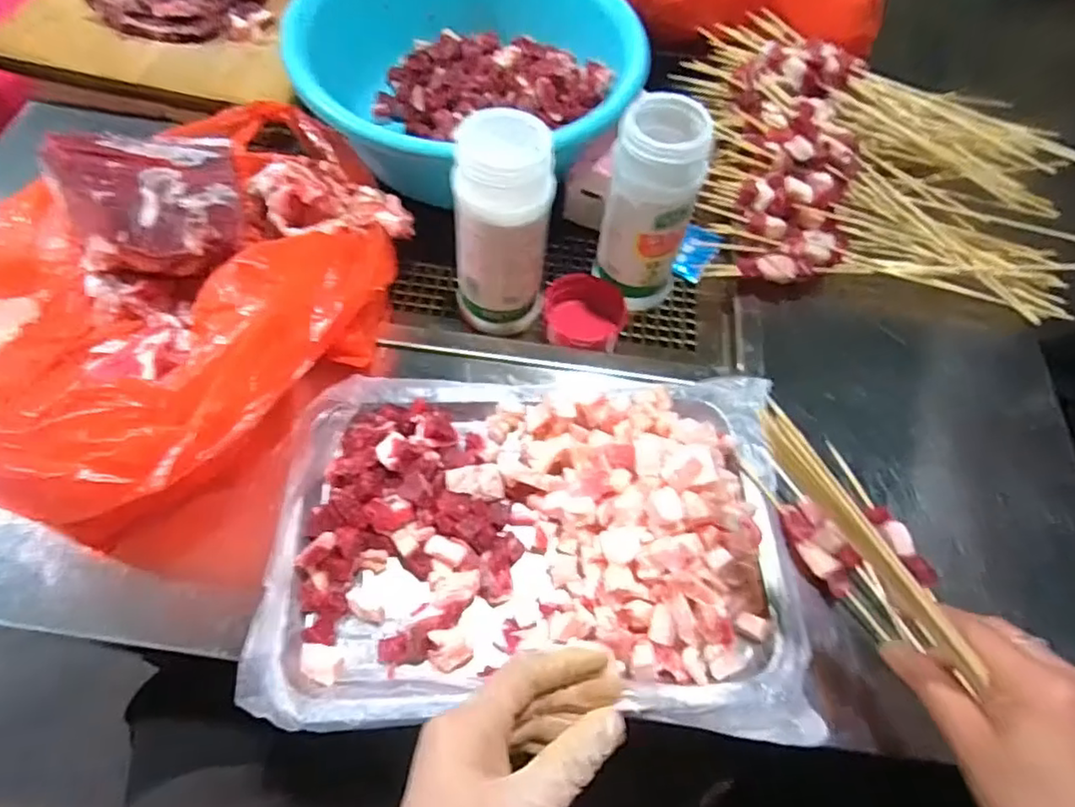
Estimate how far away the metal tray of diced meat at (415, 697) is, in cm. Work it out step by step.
Edge pixels: (246, 630), (811, 649)
Physical span ≈ 34.0 cm
Apparent span = √((811 − 246)² + (649 − 630)²) = 565 px
Focal length ≈ 620 px
Distance = focal length × physical span / apparent span = 620 × 34.0 / 565 = 37.3 cm
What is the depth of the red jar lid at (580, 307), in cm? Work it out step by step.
Edge pixels: (542, 312), (627, 312)
Physical span ≈ 6.9 cm
Apparent span = 627 − 542 = 85 px
Distance = focal length × physical span / apparent span = 620 × 6.9 / 85 = 50.3 cm
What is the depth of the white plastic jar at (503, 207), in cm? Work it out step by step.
Edge pixels: (503, 108), (503, 335)
Physical span ≈ 16.1 cm
Apparent span = 335 − 108 = 227 px
Distance = focal length × physical span / apparent span = 620 × 16.1 / 227 = 44.0 cm
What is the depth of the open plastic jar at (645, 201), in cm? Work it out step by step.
Edge pixels: (689, 96), (628, 309)
Physical span ≈ 16.4 cm
Apparent span = √((689 − 628)² + (309 − 96)²) = 222 px
Distance = focal length × physical span / apparent span = 620 × 16.4 / 222 = 45.8 cm
